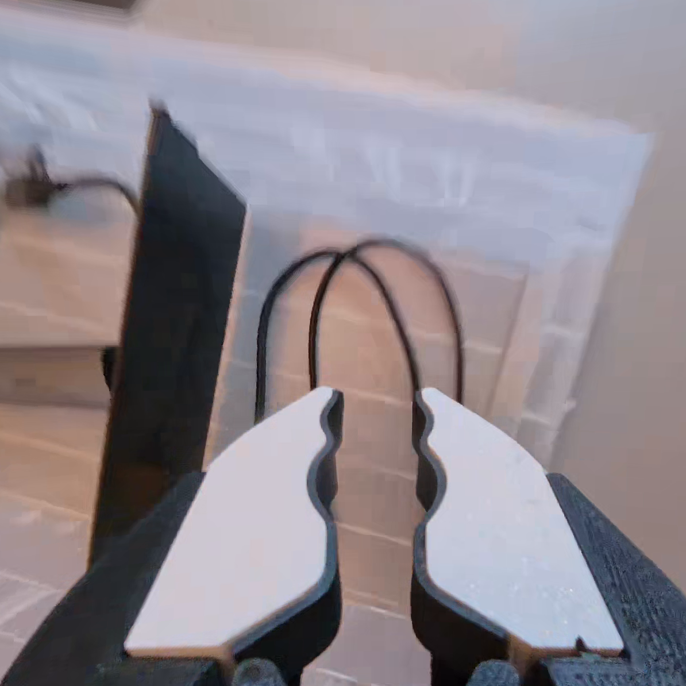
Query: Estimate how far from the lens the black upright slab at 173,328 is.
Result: Along the camera's viewing axis, the black upright slab at 173,328 is 7.4 inches out.
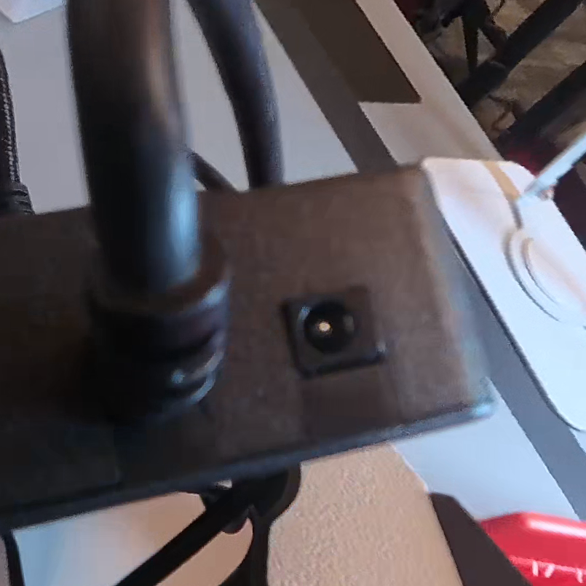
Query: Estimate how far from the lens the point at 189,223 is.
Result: Along the camera's viewing axis, the point at 189,223 is 1.6 inches out.
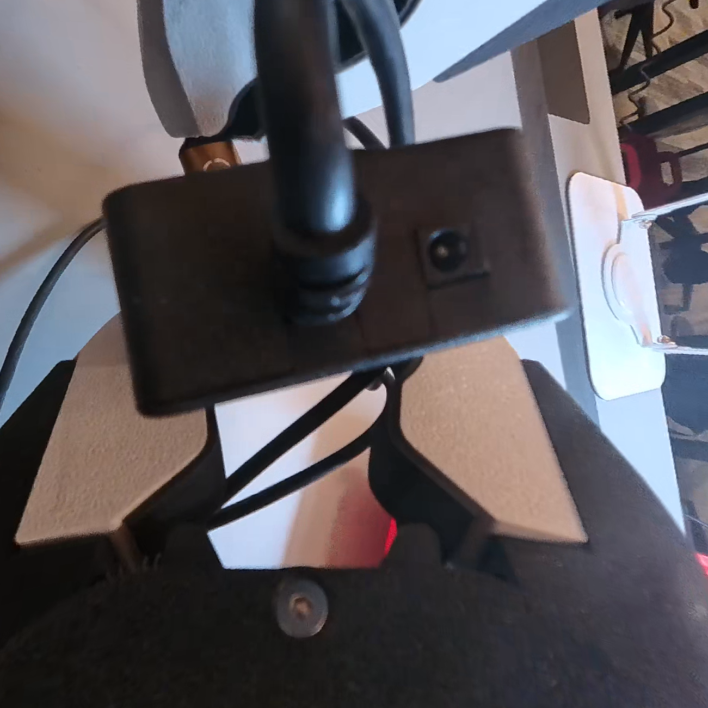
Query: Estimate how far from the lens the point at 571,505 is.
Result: Along the camera's viewing axis, the point at 571,505 is 2.8 inches out.
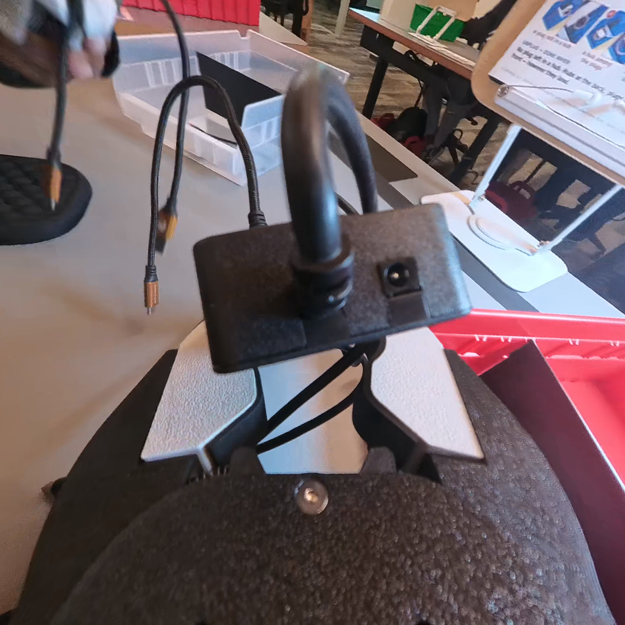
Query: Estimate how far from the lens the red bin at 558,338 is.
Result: Along the camera's viewing axis, the red bin at 558,338 is 8.4 inches out.
